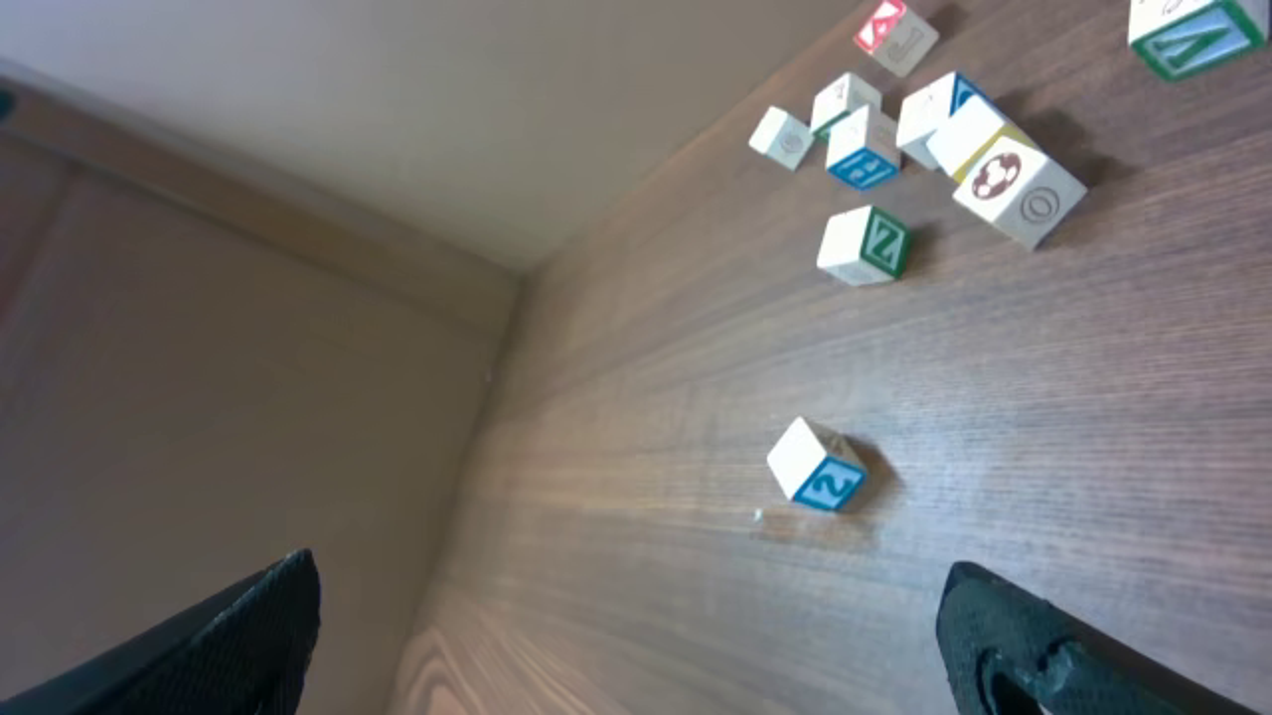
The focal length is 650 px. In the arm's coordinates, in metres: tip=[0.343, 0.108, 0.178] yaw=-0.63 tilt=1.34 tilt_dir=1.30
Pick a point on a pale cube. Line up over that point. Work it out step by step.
Pale cube: pixel (1018, 191)
Going straight down, the gripper lands: below the picture
Offset right in the picture ≈ 0.041 m
Offset up in the picture ≈ 0.182 m
Picture right, in the arm's axes = (cos(yaw), sin(yaw)) = (cos(-0.63), sin(-0.63)) = (0.808, -0.589)
Picture up, in the arm's axes = (-sin(yaw), cos(yaw)) = (0.589, 0.808)
Move = offset right × picture right + offset up × picture up = 0.041 × (0.808, -0.589) + 0.182 × (0.589, 0.808) = (0.140, 0.123) m
Target = tip + move = (0.343, 0.108) + (0.140, 0.123) = (0.483, 0.231) m
Distance to move = √(0.140² + 0.123²) = 0.186 m
Lined up before moving (within 0.02 m)? 0.186 ≥ 0.02, so no
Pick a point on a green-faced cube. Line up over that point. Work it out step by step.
Green-faced cube: pixel (1189, 32)
Going straight down, the gripper lands: below the picture
Offset right in the picture ≈ 0.109 m
Offset up in the picture ≈ 0.203 m
Picture right, in the arm's axes = (cos(yaw), sin(yaw)) = (cos(-0.63), sin(-0.63)) = (0.808, -0.589)
Picture up, in the arm's axes = (-sin(yaw), cos(yaw)) = (0.589, 0.808)
Move = offset right × picture right + offset up × picture up = 0.109 × (0.808, -0.589) + 0.203 × (0.589, 0.808) = (0.208, 0.100) m
Target = tip + move = (0.343, 0.108) + (0.208, 0.100) = (0.551, 0.208) m
Distance to move = √(0.208² + 0.100²) = 0.231 m
Lined up before moving (within 0.02 m)? 0.231 ≥ 0.02, so no
